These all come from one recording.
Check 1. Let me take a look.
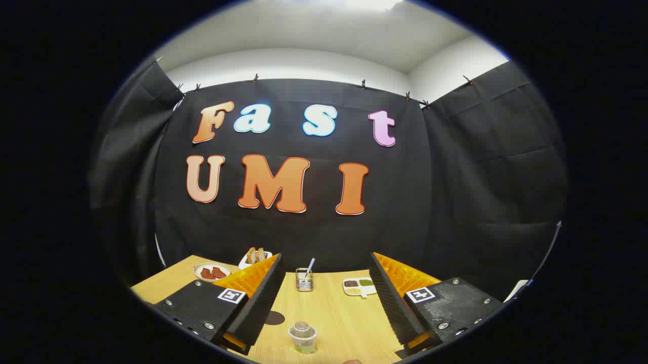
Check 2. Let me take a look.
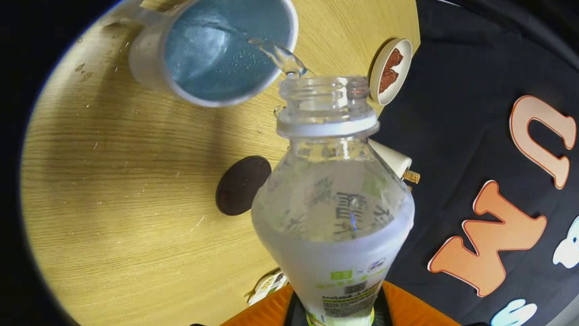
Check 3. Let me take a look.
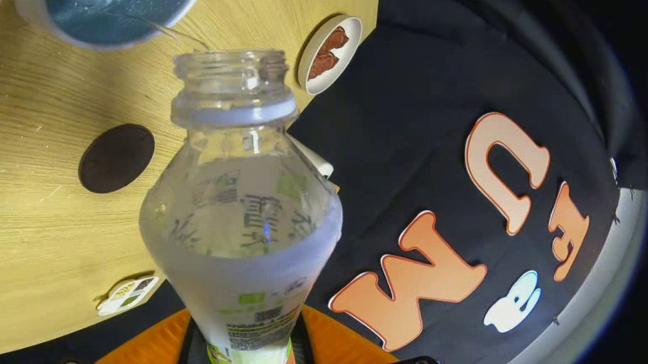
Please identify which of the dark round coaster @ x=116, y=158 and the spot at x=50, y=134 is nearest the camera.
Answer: The spot at x=50, y=134 is closer.
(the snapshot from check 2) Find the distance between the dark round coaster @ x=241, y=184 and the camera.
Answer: The dark round coaster @ x=241, y=184 sits about 0.285m away.
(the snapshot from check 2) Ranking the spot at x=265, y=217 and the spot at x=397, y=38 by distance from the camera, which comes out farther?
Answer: The spot at x=397, y=38 is further.
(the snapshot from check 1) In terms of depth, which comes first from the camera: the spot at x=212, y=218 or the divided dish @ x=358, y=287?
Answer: the divided dish @ x=358, y=287
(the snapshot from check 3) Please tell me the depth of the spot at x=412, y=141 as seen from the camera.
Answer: It's roughly 0.690m from the lens.
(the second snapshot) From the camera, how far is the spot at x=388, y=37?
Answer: Maybe 0.376m.
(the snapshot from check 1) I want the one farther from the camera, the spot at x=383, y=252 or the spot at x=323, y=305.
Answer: Probably the spot at x=383, y=252.
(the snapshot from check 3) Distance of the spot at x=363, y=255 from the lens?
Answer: 0.642m.
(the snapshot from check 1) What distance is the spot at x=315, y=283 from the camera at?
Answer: Approximately 0.652m.
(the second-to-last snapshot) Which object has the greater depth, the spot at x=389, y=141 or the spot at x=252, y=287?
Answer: I'd go with the spot at x=389, y=141.
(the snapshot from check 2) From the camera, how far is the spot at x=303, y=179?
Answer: Approximately 0.071m.
